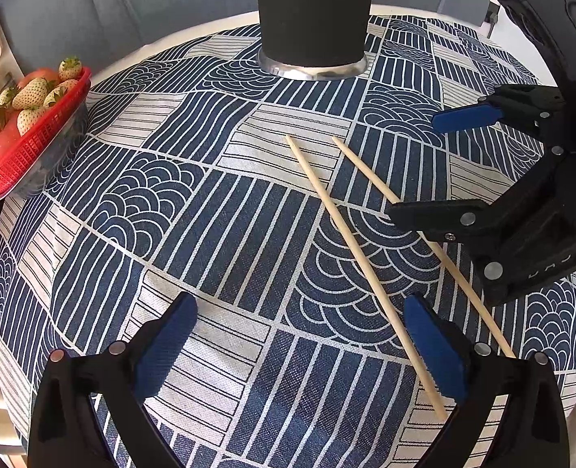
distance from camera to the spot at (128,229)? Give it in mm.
The depth is 135 millimeters.
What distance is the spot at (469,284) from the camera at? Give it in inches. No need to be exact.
Looks like 4 inches.
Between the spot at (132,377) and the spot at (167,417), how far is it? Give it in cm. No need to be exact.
Around 6 centimeters.
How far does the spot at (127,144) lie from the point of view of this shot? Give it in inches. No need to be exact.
Somewhere near 7 inches.
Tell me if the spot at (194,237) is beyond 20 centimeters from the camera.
No.
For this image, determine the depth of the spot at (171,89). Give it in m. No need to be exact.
Somewhere near 0.20 meters.
